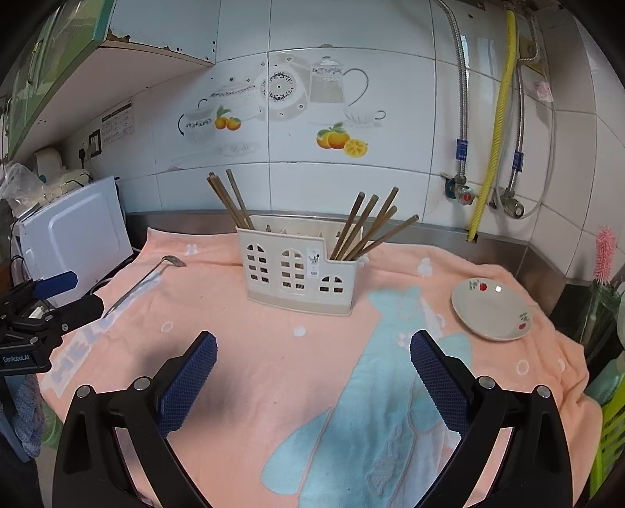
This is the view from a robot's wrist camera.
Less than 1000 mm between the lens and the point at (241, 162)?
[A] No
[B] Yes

B

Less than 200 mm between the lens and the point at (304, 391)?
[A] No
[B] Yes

A

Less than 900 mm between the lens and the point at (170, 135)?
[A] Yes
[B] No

A

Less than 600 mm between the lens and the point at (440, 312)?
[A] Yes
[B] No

A

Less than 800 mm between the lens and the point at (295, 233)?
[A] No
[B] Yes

B

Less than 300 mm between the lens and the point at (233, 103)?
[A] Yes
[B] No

B

